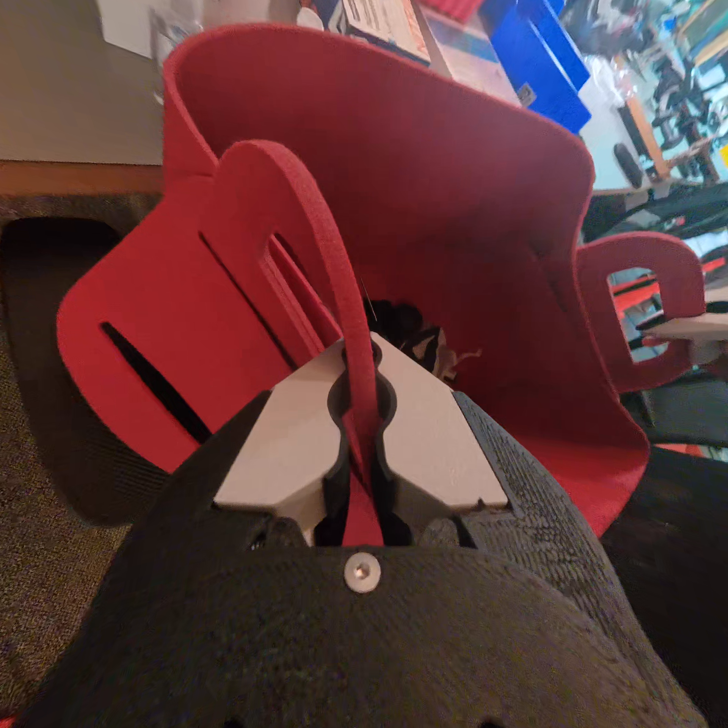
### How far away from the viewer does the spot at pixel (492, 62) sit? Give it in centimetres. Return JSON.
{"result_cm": 60.8}

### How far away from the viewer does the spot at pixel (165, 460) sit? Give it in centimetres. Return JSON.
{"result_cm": 19.7}

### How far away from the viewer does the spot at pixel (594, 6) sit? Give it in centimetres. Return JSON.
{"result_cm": 109.7}

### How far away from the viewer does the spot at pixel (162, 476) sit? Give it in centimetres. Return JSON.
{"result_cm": 23.3}

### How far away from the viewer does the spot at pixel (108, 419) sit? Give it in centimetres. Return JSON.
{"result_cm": 18.6}

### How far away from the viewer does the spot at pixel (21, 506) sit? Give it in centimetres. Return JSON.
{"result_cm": 65.6}

